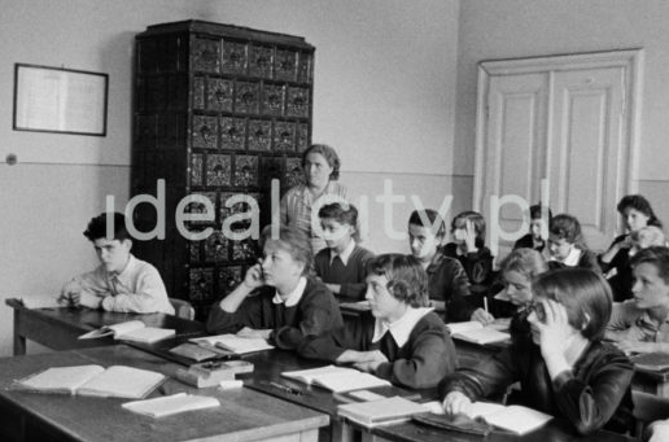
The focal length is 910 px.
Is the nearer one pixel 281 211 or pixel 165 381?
pixel 165 381

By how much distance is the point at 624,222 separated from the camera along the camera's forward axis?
6394mm

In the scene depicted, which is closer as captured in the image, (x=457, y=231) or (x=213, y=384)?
(x=213, y=384)

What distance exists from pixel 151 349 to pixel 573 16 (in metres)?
5.31

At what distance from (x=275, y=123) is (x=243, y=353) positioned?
278 centimetres

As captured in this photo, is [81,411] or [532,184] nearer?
[81,411]

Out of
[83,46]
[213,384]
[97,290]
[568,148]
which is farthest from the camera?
[568,148]

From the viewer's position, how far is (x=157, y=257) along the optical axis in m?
5.58

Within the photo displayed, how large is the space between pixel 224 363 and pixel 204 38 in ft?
9.52

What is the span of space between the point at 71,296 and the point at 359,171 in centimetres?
334

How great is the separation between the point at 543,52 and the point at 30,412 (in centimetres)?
611

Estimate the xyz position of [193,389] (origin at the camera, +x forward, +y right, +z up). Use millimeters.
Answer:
(2796, -433, -519)

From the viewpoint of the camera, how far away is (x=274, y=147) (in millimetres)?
5866

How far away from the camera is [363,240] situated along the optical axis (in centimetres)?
737

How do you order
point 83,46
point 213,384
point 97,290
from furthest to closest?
point 83,46 → point 97,290 → point 213,384

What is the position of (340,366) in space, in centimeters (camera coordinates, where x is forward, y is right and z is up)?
(319, 2, -51)

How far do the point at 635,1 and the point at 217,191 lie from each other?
12.3 feet

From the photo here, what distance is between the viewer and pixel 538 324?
2564 mm

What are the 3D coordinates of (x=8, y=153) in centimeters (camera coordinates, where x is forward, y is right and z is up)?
(524, -189, 39)

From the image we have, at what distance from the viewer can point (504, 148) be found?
797 centimetres

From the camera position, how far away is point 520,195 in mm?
7878

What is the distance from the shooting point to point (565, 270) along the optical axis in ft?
8.66

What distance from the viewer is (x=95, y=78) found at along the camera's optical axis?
5.60 metres
